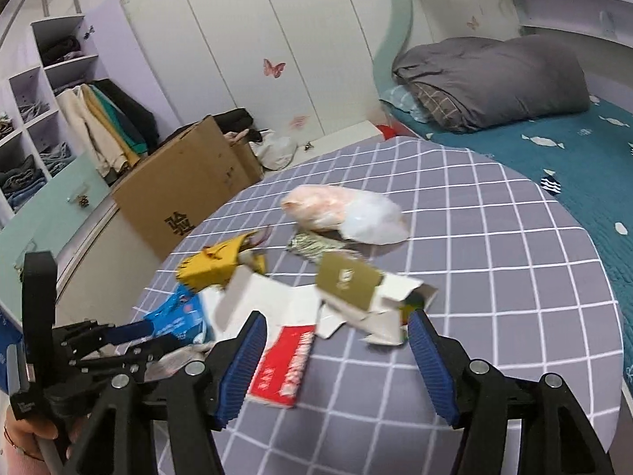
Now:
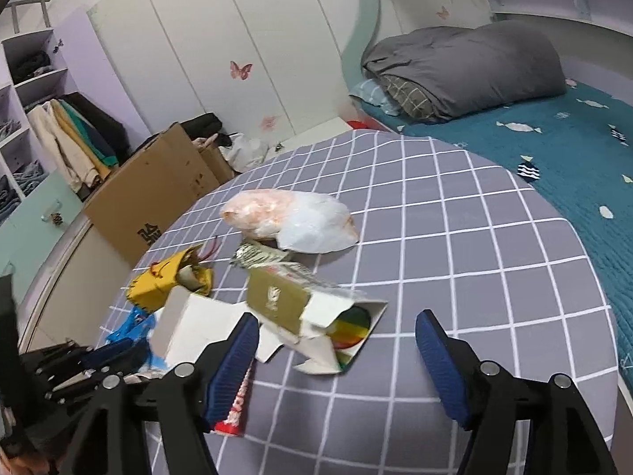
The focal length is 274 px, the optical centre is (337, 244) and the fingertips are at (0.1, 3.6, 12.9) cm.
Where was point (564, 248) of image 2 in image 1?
[582, 251]
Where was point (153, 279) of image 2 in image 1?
[209, 260]
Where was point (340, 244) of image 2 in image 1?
[395, 237]
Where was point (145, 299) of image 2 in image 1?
[197, 279]
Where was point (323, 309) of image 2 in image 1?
[396, 288]
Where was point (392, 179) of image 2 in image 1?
[436, 184]
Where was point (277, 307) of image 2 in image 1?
[348, 286]
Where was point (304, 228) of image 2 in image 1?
[364, 221]
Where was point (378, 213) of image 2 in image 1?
[426, 213]
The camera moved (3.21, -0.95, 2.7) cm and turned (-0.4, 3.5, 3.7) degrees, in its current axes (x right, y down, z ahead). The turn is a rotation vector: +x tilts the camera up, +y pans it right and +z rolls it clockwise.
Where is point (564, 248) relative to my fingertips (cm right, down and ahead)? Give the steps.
Match in image 1: (582, 251)
Lens distortion: too large to triangulate
Depth ≈ 13.4 cm
Right of the camera ≈ 15.0 cm
Down from the camera ≈ 0.3 cm
From the fingertips = (right, down, depth) - fingertips = (15.0, 0.3, 13.4) - (0.1, 3.6, 12.9) = (14.9, -3.3, 0.5) cm
Between the fingers? no
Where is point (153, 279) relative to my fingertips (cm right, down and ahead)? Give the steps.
Match in image 1: (209, 260)
Lens distortion: too large to triangulate
Depth ≈ 20.8 cm
Right of the camera ≈ -16.8 cm
Down from the camera ≈ 3.2 cm
From the fingertips = (right, down, depth) - fingertips = (-16.8, 3.2, 20.8) - (0.1, 3.6, 12.9) = (-16.9, -0.4, 7.9) cm
Between the fingers? no
